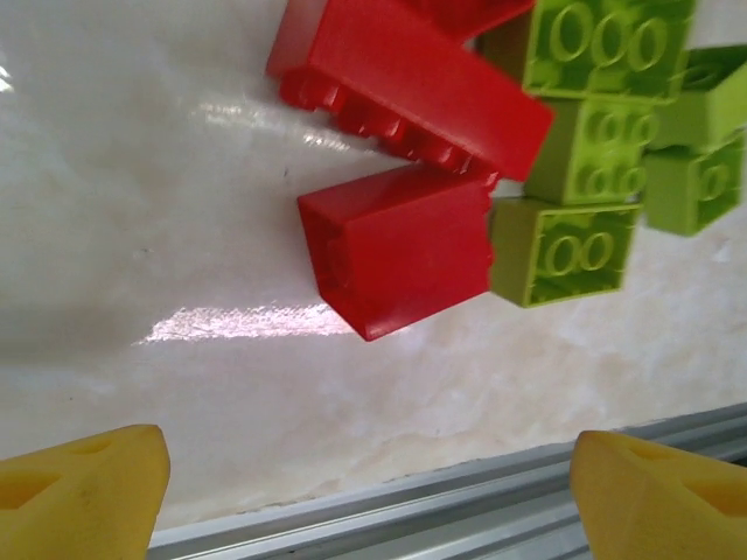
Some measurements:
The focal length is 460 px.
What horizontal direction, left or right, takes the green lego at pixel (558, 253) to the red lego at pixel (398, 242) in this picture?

left

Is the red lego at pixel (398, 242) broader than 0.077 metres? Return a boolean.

false

